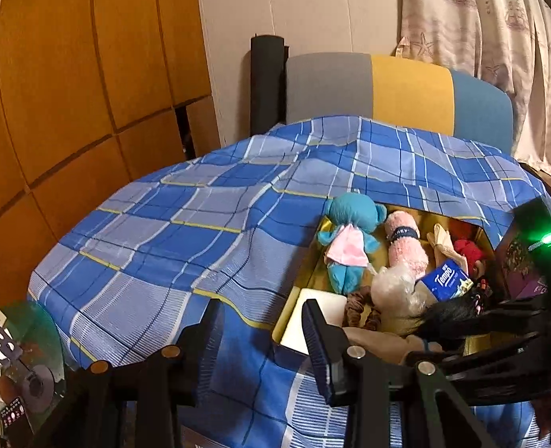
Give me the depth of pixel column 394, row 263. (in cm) around 28.6 centimetres
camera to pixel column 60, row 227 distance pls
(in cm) around 51.7 centimetres
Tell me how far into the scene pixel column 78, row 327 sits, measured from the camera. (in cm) around 25.6 centimetres
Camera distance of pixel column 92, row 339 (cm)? around 24.3 centimetres
